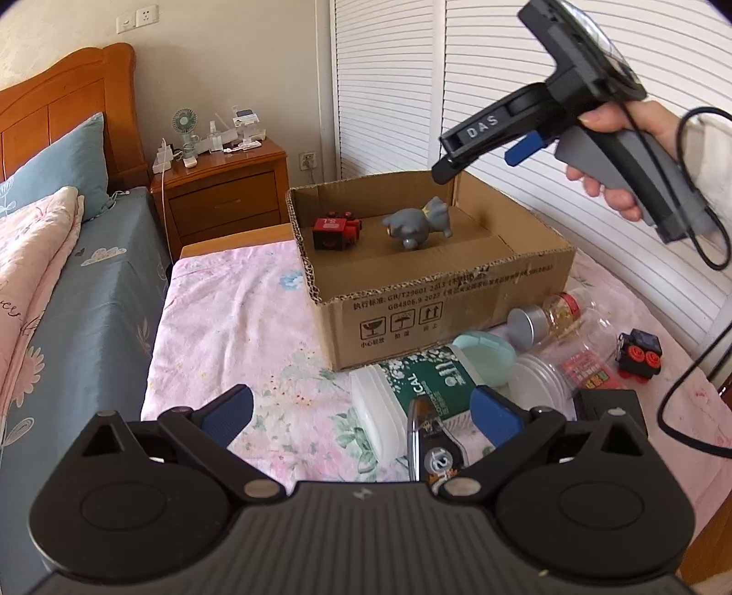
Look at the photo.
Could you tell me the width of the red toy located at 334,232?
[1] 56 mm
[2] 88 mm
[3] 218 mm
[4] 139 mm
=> 1
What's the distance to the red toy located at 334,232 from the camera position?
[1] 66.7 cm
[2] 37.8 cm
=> 2
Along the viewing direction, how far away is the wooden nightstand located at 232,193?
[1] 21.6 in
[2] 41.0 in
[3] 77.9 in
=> 2
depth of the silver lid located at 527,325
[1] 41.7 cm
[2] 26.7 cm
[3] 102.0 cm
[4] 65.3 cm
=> 2
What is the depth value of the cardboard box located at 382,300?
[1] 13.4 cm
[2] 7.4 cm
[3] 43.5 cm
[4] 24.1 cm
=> 4
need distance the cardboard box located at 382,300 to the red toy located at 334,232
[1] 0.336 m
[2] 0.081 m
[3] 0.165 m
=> 3
